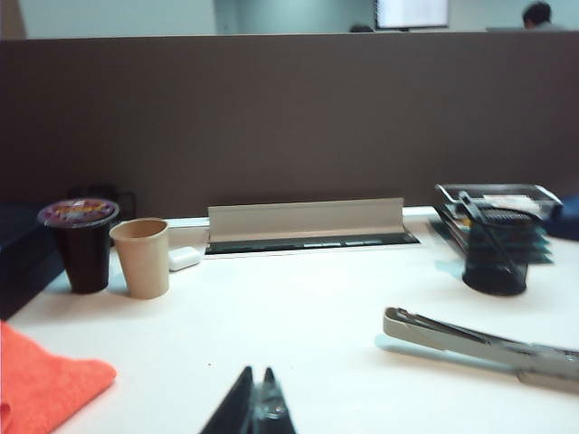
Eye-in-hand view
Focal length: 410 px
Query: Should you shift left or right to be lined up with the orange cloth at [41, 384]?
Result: Relative to the gripper, the orange cloth at [41, 384] is on the left.
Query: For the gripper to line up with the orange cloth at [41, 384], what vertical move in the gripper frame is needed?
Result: The vertical component of the orange cloth at [41, 384]'s offset from the gripper axis, in the wrist image, is 24.4 cm down.
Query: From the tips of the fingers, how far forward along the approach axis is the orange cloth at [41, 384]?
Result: To be level with the orange cloth at [41, 384], the gripper must still advance 19.4 cm.
